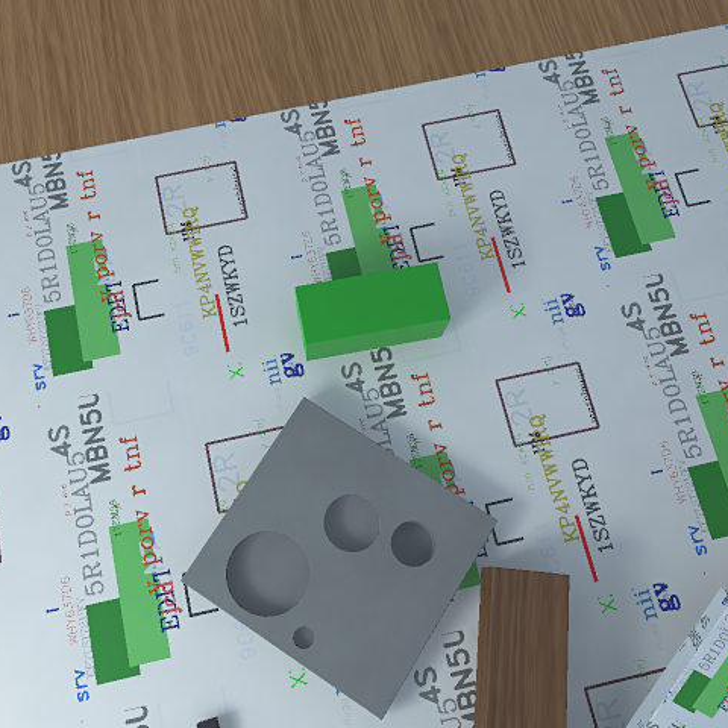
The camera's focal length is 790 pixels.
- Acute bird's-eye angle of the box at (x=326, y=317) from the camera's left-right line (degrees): 11
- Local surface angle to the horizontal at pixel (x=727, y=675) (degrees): 26
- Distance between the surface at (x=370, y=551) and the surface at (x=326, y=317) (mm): 158
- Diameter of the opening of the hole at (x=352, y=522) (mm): 38
